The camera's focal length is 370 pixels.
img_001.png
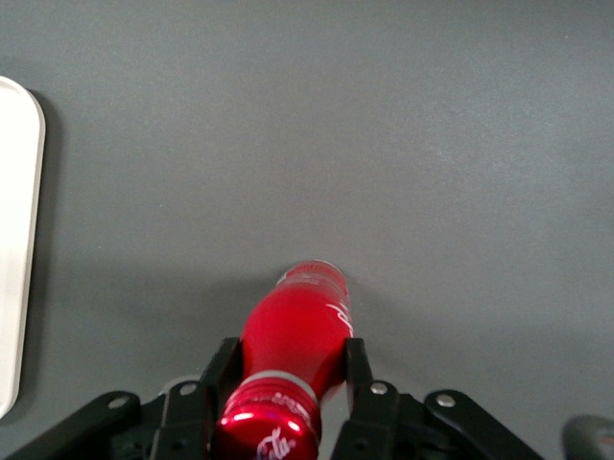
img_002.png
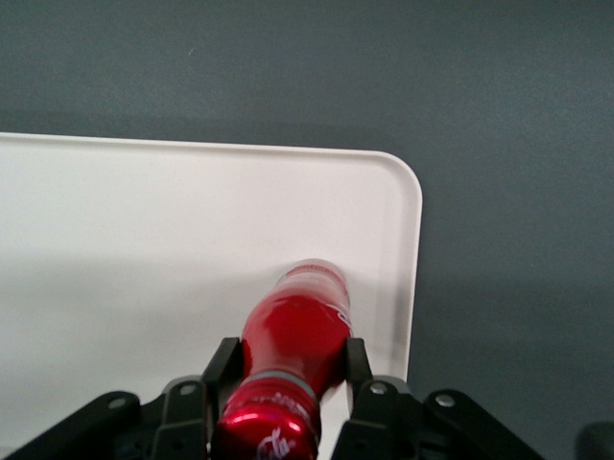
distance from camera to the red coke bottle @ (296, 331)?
The red coke bottle @ (296, 331) sits 14.4 centimetres from the camera.
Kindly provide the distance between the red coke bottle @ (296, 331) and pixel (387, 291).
The distance separating the red coke bottle @ (296, 331) and pixel (387, 291) is roughly 14.4 centimetres.
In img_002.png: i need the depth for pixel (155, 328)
The z-distance from the camera to pixel (155, 328) is 28.1 centimetres.
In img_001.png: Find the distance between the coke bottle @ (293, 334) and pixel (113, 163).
Taking depth into account, the coke bottle @ (293, 334) and pixel (113, 163) are 21.6 centimetres apart.
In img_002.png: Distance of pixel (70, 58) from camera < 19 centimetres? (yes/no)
no
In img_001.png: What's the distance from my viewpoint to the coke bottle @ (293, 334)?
Relative to the camera, the coke bottle @ (293, 334) sits at a depth of 13.7 centimetres.
